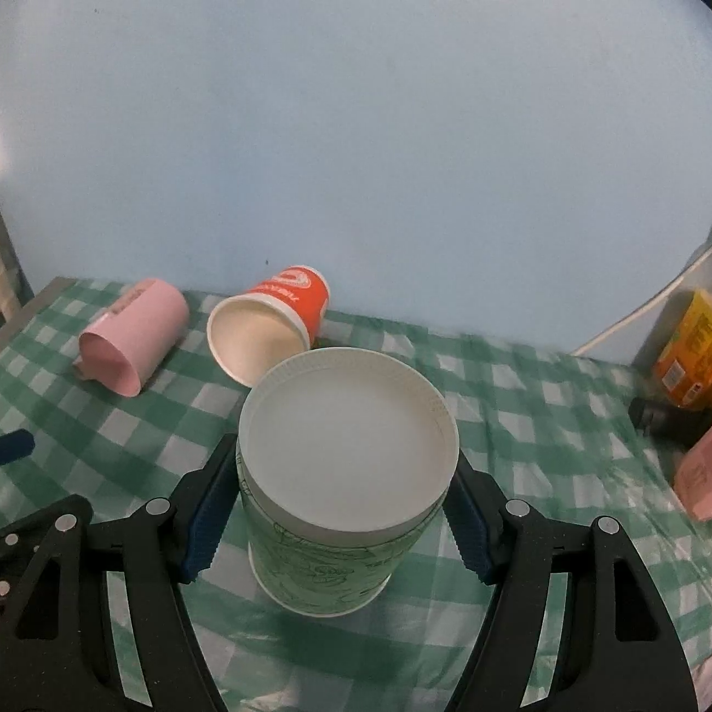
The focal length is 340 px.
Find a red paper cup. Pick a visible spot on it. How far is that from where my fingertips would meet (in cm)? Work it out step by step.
Where the fingertips would meet: pixel (341, 448), depth ≈ 12.9 cm
Red paper cup: pixel (267, 325), depth ≈ 30.3 cm
Forward = object depth - fingertip depth = 30.3 - 12.9 = 17.4 cm
Right of the fingertips ≈ -6.6 cm
Down from the fingertips ≈ -6.4 cm
Total distance = √(forward² + right² + down²) = √(17.4² + (-6.6)² + (-6.4)²) = 19.7 cm
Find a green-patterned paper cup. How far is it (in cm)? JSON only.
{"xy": [346, 455], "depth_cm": 8.7}
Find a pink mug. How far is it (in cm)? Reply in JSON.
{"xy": [127, 342], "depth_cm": 22.5}
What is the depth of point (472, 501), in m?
0.08
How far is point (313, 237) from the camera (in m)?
0.31
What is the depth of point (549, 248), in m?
0.26
